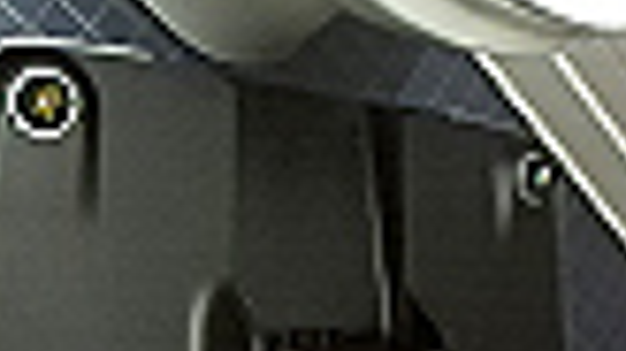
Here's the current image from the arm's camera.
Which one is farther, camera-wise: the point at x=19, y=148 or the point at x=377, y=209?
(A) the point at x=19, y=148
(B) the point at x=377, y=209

B

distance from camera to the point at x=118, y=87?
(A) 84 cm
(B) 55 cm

B

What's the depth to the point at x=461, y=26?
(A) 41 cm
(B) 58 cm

B

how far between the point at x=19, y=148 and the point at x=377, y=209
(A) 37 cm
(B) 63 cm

A

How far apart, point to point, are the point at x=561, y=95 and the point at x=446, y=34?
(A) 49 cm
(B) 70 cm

B

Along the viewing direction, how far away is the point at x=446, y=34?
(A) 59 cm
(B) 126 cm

A

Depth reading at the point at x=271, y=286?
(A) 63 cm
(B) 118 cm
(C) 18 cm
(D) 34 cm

A

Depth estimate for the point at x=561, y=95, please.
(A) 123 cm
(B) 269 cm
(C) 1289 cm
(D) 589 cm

A

